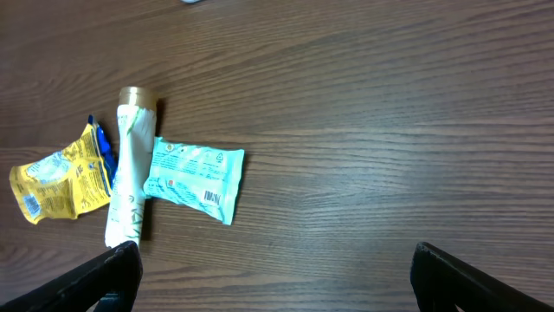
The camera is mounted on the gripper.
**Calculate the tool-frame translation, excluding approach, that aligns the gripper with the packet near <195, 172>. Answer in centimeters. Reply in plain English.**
The alignment correction needed for the packet near <195, 172> in the gripper's frame is 9.6 cm to the left and 8.7 cm down.

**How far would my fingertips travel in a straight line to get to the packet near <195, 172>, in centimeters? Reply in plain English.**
Measured at the fingertips, my distance to the packet near <195, 172> is 25.8 cm.

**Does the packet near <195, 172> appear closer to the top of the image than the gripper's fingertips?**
Yes.

